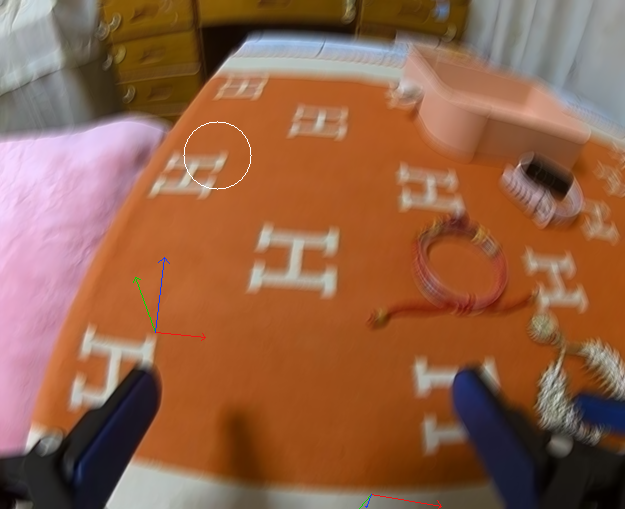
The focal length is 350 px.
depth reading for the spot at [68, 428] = 0.123 metres.
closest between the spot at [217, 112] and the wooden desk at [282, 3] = The spot at [217, 112].
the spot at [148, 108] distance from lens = 1.111 metres.
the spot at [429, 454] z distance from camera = 0.130 metres.
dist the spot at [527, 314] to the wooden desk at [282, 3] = 1.052 metres.
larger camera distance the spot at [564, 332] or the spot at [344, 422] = The spot at [564, 332].
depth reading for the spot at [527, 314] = 0.175 metres.
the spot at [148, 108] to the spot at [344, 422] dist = 1.314 metres.
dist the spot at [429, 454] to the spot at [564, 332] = 0.118 metres.
